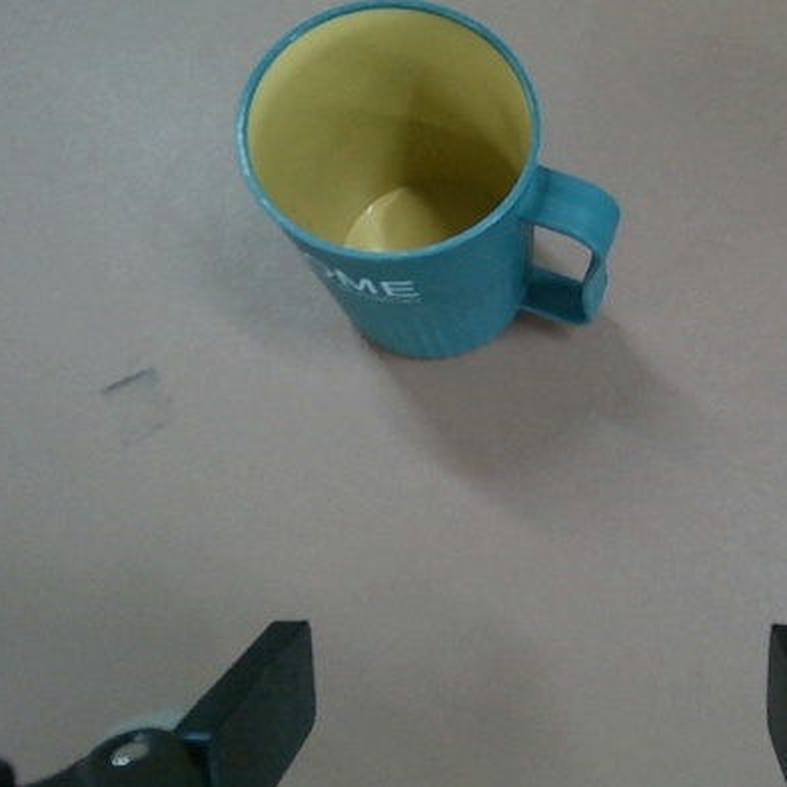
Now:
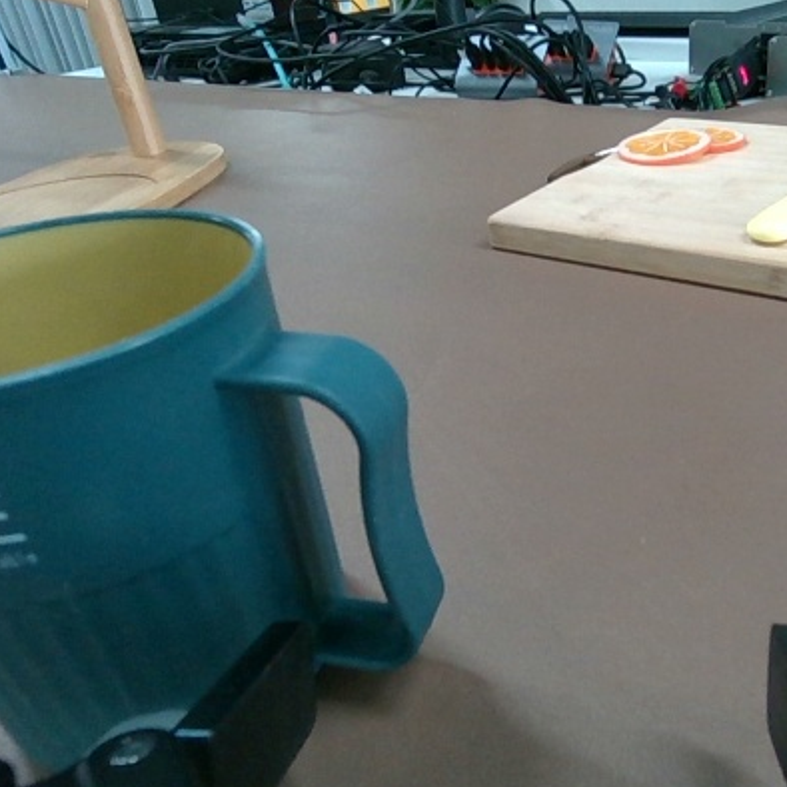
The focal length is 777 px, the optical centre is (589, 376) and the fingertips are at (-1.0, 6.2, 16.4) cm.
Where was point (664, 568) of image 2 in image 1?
[740, 265]
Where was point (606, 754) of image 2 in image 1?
[688, 383]
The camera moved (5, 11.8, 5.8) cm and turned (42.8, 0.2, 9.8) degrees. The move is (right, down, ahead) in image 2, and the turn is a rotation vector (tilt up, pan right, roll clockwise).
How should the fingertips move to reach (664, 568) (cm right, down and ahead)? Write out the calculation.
Same point in image 1: (740, 265)
Lens distortion: small
Corrected for the turn = (740, 265) rotated by (-42.8, -0.2, -9.8) degrees = (798, 877)
Shift in y = 877 - 568 = 309 px
Pixels from centre = 877 - 376 = 501 px
Depth = (focal length * move down - pixels from centre * move ahead) / shift = (777 * 11.8 - 501 * 5.8) / 309 = (9168.6 - 2905.8) / 309 = 6262.8 / 309 = 20.3 cm
Right of the camera = (x - centre x) * depth / focal length = (664 - 589) * 20.3 / 777 = 2.0 cm
Down from the camera = (y - centre y) * depth / focal length = (568 - 376) * 20.3 / 777 = 5.0 cm
From the fingertips = (right, down, depth) - fingertips = (2.0, 5.0, 20.3) - (-1.0, 6.2, 16.4) = (3.0, -1.2, 3.9) cm
Between the fingers? no
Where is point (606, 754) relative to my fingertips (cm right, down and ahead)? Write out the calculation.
Same point in image 1: (688, 383)
Lens distortion: small
Corrected for the turn = (688, 383) rotated by (-42.8, -0.2, -9.8) degrees = (784, 1076)
Shift in y = 1076 - 754 = 322 px
Pixels from centre = 1076 - 376 = 700 px
Depth = (focal length * move down - pixels from centre * move ahead) / shift = (777 * 11.8 - 700 * 5.8) / 322 = (9168.6 - 4060) / 322 = 5108.6 / 322 = 15.9 cm
Right of the camera = (x - centre x) * depth / focal length = (606 - 589) * 15.9 / 777 = 0.3 cm
Down from the camera = (y - centre y) * depth / focal length = (754 - 376) * 15.9 / 777 = 7.7 cm
From the fingertips = (right, down, depth) - fingertips = (0.3, 7.7, 15.9) - (-1.0, 6.2, 16.4) = (1.3, 1.5, -0.5) cm
Between the fingers? maybe
